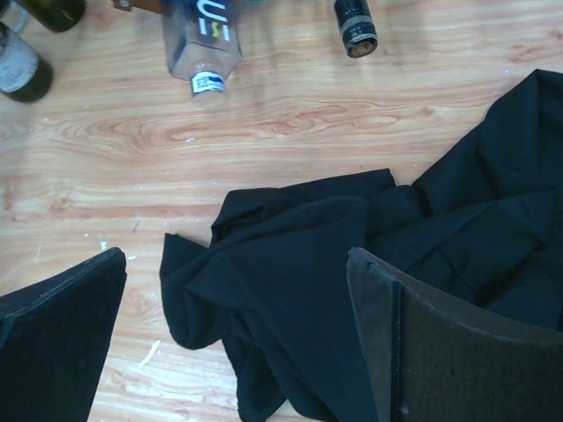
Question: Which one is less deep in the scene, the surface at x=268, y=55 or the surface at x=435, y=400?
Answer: The surface at x=435, y=400

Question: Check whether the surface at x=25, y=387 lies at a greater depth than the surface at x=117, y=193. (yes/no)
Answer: No

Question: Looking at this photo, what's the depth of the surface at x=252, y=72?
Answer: 44.2 centimeters

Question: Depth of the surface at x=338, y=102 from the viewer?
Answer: 41.4 centimeters

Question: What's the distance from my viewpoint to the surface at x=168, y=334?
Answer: 39.0 centimeters

